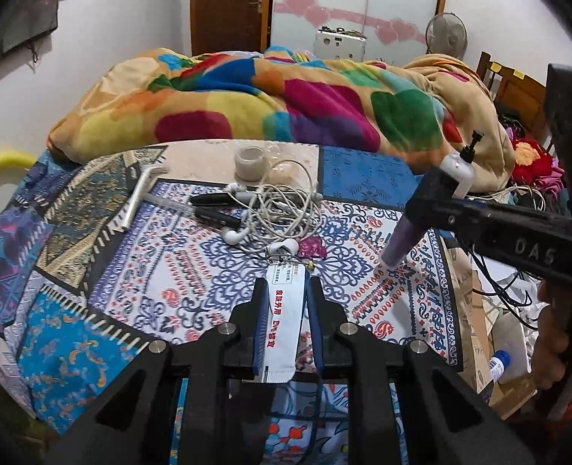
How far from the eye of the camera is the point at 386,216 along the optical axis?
22.2cm

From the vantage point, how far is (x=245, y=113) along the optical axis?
33.2 centimetres

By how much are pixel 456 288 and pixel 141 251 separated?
295mm

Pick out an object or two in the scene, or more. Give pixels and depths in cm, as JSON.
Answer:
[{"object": "small pale cup", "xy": [251, 162], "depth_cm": 22.6}, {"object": "crumpled pink wrapper", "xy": [312, 248], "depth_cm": 19.3}, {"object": "patterned bedspread", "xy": [367, 286], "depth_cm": 17.3}, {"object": "white razor", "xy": [139, 198], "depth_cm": 21.5}, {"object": "flat white ointment tube", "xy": [282, 318], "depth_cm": 10.2}, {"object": "colourful blanket", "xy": [288, 105], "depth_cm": 34.1}]

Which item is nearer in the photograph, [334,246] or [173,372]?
[173,372]

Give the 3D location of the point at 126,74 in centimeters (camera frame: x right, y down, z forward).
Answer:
(-41.9, -40.6, 38.1)

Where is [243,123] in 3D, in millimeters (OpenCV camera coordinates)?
(-68, -173, 333)

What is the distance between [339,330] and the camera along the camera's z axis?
0.070 metres

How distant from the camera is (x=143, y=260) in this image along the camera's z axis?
6.87 inches

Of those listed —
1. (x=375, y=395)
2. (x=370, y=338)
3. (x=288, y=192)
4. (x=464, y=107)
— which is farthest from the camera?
(x=464, y=107)

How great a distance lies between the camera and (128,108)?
0.310 meters

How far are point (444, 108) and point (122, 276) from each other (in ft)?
2.049

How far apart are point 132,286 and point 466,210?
9.24 inches

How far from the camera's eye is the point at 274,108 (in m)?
0.337

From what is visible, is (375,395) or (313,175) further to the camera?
(313,175)

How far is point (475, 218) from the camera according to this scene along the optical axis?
0.077 m

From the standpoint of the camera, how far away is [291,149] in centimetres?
28.4

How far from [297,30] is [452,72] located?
5.118 ft
